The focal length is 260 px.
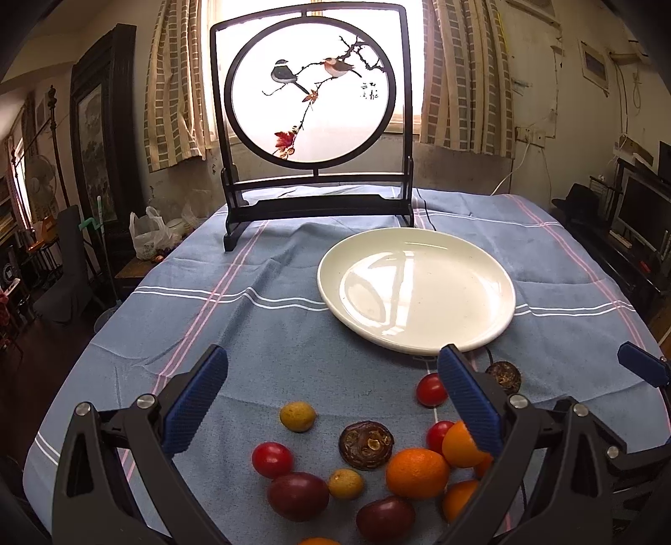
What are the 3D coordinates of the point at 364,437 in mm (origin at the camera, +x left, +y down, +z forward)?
(-24, 120, 163)

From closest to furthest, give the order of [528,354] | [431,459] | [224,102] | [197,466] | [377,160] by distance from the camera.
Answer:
[431,459], [197,466], [528,354], [224,102], [377,160]

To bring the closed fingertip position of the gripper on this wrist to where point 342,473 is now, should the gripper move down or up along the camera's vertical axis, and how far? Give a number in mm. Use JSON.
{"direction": "down", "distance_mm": 104}

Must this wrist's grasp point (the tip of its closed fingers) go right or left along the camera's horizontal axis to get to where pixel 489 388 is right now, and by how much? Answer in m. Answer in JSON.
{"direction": "right", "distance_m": 0.057}

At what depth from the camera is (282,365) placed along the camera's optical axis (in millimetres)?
246

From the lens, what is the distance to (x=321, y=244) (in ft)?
1.47

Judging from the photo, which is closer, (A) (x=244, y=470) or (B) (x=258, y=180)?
(A) (x=244, y=470)

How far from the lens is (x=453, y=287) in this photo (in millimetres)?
323

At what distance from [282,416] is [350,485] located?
0.260 feet

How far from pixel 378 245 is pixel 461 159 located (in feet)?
3.01

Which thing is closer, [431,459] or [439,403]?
[431,459]

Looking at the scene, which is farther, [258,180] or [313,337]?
[258,180]

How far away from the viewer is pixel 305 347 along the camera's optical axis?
0.26m

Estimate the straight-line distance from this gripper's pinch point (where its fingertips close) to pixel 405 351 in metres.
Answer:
0.11

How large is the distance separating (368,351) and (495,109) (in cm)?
105.3

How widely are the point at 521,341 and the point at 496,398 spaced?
0.24 meters

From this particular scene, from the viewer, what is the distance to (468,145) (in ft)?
2.65

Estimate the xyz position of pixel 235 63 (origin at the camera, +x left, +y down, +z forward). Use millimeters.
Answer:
(167, -366, 309)

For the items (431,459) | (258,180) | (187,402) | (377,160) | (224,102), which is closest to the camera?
(187,402)

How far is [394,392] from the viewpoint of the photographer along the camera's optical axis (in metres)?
0.21

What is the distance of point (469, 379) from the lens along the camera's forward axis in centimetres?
8.0

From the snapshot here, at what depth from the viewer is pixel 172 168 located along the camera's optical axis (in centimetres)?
113.7

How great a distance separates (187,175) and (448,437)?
1.48m

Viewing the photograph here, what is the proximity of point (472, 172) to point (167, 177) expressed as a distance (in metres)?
1.58

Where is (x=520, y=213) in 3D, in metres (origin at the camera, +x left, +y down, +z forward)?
(-0.501, -0.167, 0.538)

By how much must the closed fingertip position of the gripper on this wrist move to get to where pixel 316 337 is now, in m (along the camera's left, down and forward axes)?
(0.016, 0.032, 0.144)

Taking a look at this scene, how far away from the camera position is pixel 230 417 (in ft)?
0.64
